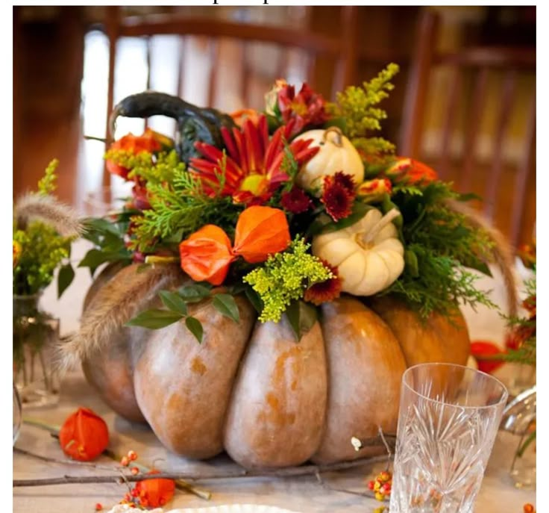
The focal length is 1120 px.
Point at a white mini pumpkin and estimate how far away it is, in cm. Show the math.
Position in the image: (364, 253)
Endpoints: (315, 255), (402, 245)
Size in pixels = √((402 − 315)² + (255 − 245)²) = 88 px
Physical size ≈ 6.8 cm
Depth = focal length × physical size ÷ size in pixels = 1120 × 6.8 ÷ 88 = 86.5 cm
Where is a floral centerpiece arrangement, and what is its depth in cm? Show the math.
Position in the image: (273, 276)
Endpoints: (67, 357), (470, 196)
Size in pixels = √((470 − 67)² + (357 − 196)²) = 434 px
Physical size ≈ 34.0 cm
Depth = focal length × physical size ÷ size in pixels = 1120 × 34.0 ÷ 434 = 87.7 cm
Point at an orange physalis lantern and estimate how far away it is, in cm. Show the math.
Position in the image: (261, 234)
Endpoints: (239, 255), (283, 213)
Size in pixels = √((283 − 239)² + (255 − 213)²) = 61 px
Physical size ≈ 4.6 cm
Depth = focal length × physical size ÷ size in pixels = 1120 × 4.6 ÷ 61 = 84.5 cm
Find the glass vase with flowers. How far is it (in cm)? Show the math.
Position in the image: (30, 281)
Endpoints: (33, 405), (53, 160)
Size in pixels = √((53 − 33)² + (405 − 160)²) = 246 px
Physical size ≈ 21.1 cm
Depth = focal length × physical size ÷ size in pixels = 1120 × 21.1 ÷ 246 = 96.1 cm
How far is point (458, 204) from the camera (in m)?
0.974
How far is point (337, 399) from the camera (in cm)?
86.2
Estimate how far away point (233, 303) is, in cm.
83.9
